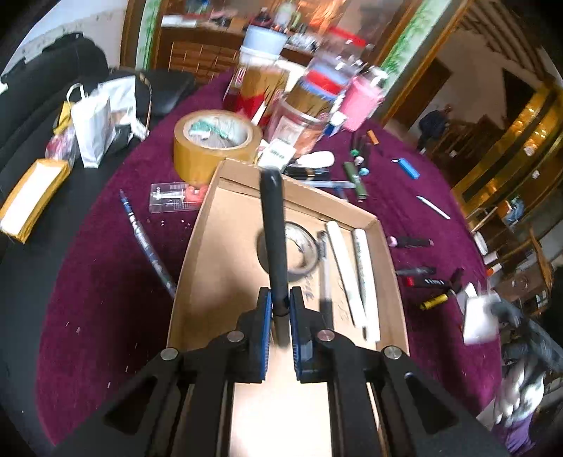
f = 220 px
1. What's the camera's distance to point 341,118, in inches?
16.7 inches
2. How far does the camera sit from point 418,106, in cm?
349.4 centimetres
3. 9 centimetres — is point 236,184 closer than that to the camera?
no
